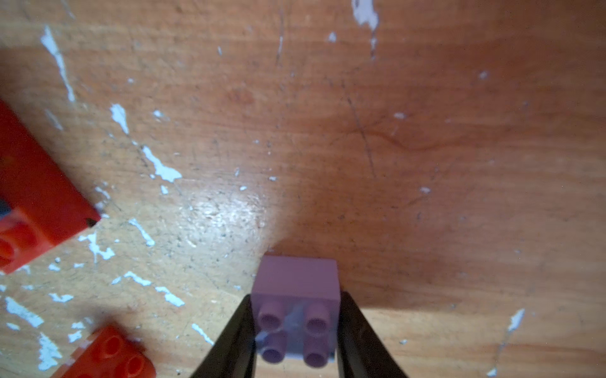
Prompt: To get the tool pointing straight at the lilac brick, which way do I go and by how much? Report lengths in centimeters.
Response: left by 0.1 cm / up by 2.0 cm

